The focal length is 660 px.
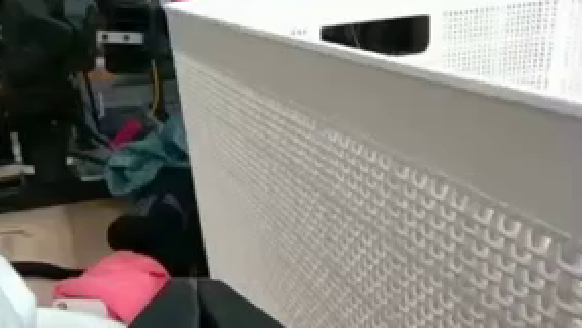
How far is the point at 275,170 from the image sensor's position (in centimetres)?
24.6

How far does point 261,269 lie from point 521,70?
32.2 cm

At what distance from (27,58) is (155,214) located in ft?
0.53

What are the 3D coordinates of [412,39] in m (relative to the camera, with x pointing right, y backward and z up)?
(0.081, -0.498, 0.087)

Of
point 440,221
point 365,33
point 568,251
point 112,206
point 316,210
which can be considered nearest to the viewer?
point 568,251

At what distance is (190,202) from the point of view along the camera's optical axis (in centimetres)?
54.2

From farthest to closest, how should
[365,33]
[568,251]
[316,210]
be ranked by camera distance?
[365,33] → [316,210] → [568,251]

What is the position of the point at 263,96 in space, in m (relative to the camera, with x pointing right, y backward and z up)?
(-0.011, -0.244, 0.024)

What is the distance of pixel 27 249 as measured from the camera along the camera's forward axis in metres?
0.58

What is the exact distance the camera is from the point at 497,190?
13.1cm

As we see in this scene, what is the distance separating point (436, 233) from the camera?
15.3cm

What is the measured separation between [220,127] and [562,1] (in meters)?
0.31

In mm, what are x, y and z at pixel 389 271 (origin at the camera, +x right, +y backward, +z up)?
(24, -177, -28)

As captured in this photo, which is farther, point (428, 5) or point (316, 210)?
point (428, 5)

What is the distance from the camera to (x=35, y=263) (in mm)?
543

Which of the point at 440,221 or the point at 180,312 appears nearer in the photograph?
the point at 180,312

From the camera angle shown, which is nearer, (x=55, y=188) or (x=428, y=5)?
(x=428, y=5)

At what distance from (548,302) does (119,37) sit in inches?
19.68

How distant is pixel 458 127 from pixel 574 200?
0.03m

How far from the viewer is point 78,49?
500 millimetres

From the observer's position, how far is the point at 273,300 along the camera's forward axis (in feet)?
0.91

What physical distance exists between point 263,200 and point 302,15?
0.754 ft

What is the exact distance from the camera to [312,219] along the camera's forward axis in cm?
22.3
